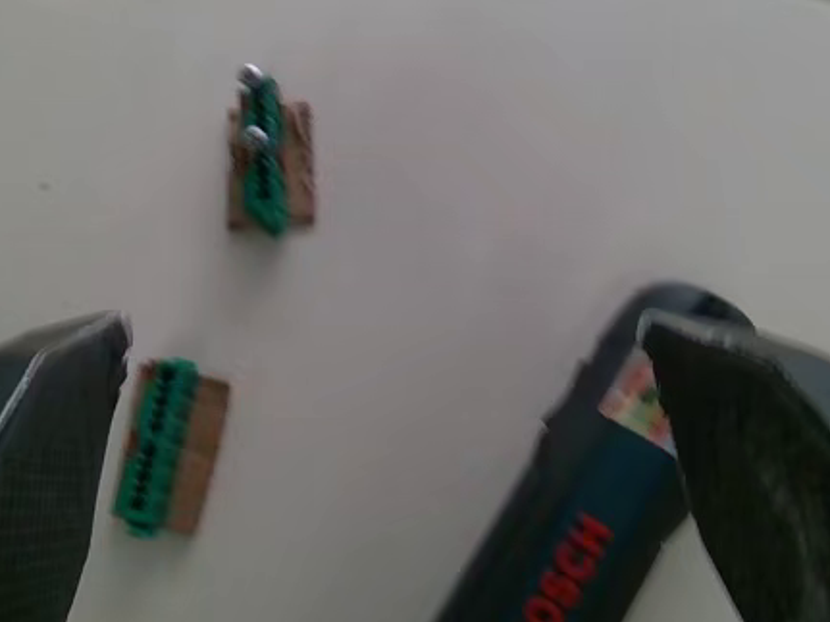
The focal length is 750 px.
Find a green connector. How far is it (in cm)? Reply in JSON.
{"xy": [141, 501], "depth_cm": 20.4}
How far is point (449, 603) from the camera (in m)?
0.177
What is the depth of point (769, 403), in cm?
7.3
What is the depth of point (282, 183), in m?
0.229
